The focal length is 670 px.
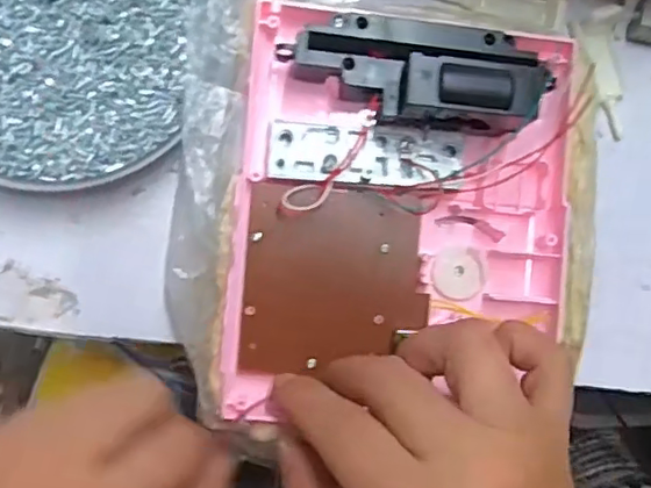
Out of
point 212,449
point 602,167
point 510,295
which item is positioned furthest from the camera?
point 602,167

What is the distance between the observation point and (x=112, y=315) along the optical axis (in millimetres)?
290

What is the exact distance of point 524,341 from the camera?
23.4 cm

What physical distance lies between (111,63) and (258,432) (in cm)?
16.4

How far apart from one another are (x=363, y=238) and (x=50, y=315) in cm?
13.6

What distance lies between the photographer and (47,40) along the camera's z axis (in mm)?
281

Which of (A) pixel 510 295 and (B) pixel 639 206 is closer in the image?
(A) pixel 510 295

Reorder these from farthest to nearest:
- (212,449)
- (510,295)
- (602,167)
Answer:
(602,167)
(510,295)
(212,449)

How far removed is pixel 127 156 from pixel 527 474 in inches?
7.65

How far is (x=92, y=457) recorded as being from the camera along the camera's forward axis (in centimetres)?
22.2

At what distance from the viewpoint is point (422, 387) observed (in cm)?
22.1

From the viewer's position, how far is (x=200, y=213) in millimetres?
260

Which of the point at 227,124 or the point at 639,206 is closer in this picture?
the point at 227,124

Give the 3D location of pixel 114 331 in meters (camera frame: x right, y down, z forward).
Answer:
(-0.089, 0.037, 0.290)

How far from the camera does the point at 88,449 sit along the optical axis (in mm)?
223

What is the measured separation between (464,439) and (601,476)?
2.590ft

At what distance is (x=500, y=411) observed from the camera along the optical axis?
21.7cm

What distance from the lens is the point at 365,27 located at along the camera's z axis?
0.256m

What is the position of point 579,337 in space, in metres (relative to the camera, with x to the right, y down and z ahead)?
(0.104, 0.038, 0.269)

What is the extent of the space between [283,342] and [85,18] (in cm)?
15.7

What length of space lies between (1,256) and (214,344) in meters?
0.102

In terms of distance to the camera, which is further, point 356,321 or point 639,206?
point 639,206

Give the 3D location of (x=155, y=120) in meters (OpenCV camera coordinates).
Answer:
(-0.070, -0.051, 0.283)
